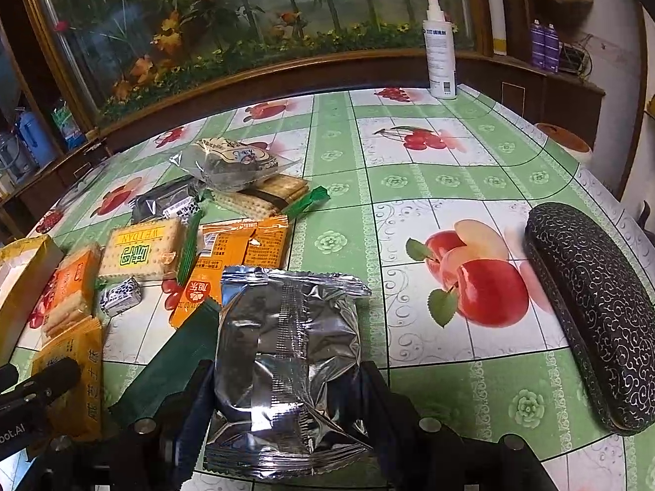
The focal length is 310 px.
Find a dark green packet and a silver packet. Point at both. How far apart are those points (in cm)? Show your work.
Dark green packet: at (193, 343), depth ≈ 16.4 cm
Silver packet: at (286, 368), depth ≈ 10.8 cm
Offset in the image plane ≈ 5.2 cm
Depth offset = 16.4 − 10.8 = 5.6 cm
Total distance = √(offset in the image plane² + depth offset²) = √(5.2² + 5.6²) = 7.6 cm
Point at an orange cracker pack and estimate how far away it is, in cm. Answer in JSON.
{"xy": [251, 243], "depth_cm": 20.0}
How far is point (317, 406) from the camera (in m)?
0.100
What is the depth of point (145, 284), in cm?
22.8
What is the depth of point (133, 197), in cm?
35.8
